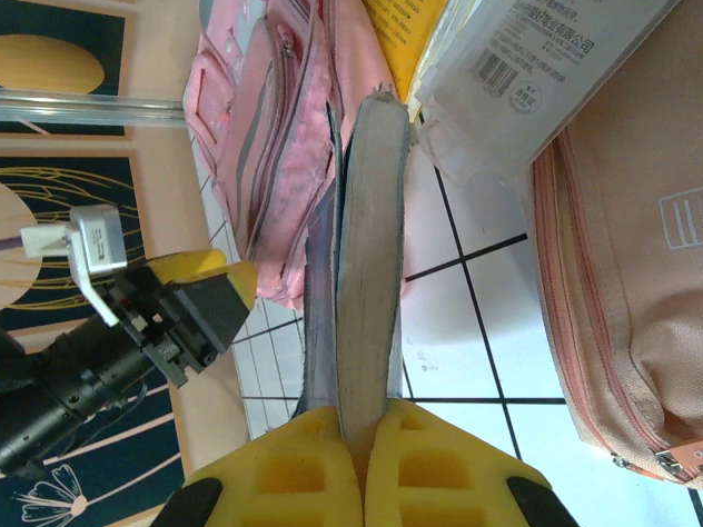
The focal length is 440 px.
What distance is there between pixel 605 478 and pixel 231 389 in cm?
73.9

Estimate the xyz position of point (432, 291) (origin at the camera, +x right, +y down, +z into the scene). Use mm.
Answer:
(63, 22, 342)

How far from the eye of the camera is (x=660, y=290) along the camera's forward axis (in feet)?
0.617

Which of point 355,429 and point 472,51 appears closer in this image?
point 355,429

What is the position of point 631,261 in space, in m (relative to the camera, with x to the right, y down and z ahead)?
(0.125, -0.001, 0.196)

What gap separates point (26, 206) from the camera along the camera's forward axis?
76.4 cm

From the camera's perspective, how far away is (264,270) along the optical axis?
1.322 feet

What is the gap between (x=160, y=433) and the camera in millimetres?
787

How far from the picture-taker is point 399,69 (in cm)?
31.3

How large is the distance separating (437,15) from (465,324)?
0.208 m

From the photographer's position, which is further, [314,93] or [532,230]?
[314,93]

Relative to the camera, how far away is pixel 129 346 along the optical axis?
0.295m

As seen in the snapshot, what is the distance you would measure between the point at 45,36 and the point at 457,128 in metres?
0.736

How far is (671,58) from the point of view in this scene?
175 millimetres

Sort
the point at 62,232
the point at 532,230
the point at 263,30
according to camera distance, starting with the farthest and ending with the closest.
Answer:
the point at 263,30 → the point at 62,232 → the point at 532,230

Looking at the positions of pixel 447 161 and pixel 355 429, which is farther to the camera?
pixel 447 161

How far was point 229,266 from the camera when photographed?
0.331m

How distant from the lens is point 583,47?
18.5 centimetres

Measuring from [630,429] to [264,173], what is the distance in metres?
0.295

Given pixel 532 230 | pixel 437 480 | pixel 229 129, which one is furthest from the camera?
pixel 229 129

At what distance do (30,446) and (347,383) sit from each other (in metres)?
0.288

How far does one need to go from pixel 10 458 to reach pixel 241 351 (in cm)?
50.9

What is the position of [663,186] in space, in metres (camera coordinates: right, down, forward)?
(0.133, -0.033, 0.186)
